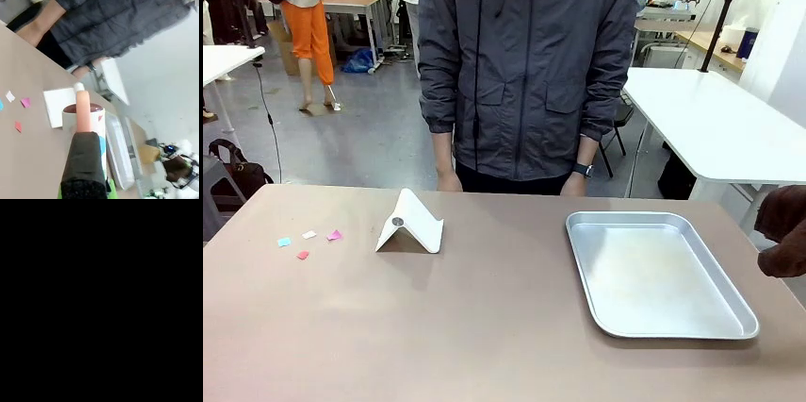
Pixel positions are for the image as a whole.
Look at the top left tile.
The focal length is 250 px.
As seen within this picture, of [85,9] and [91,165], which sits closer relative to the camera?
[91,165]

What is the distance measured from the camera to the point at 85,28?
0.956 metres

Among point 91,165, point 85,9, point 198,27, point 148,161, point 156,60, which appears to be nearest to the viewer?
point 91,165

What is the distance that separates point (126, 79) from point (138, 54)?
29.26 inches

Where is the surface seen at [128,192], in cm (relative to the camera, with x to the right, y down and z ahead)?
(15.0, 45.0, 116.4)

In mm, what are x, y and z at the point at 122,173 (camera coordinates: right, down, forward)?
(113, 348, 1146)

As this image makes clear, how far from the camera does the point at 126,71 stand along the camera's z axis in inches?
170.45

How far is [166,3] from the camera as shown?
2.905 ft

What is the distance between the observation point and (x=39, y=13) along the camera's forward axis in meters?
0.864

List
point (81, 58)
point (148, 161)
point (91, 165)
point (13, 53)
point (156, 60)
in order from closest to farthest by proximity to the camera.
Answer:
point (91, 165), point (13, 53), point (81, 58), point (148, 161), point (156, 60)

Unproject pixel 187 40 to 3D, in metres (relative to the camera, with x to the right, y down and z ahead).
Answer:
(1.354, -0.922, 3.643)

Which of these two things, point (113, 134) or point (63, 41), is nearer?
point (63, 41)

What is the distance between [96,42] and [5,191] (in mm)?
732

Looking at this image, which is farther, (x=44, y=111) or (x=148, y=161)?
(x=148, y=161)

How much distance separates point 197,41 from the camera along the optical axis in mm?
3667

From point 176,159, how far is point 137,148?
143.2 centimetres

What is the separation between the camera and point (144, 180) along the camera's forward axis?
2502 millimetres

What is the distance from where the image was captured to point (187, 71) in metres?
4.301

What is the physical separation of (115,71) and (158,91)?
2593 mm

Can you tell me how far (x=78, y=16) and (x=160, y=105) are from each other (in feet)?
12.042

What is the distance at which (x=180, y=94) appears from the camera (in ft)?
14.029

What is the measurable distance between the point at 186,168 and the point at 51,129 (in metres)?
0.773

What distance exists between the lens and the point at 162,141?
417.0 centimetres
